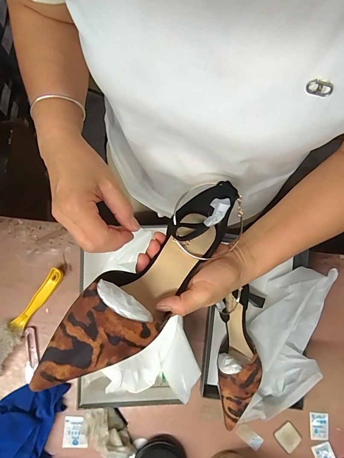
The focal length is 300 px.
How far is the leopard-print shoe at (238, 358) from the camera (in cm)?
53.3
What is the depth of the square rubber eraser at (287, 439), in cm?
54.7
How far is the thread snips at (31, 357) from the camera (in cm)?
56.1
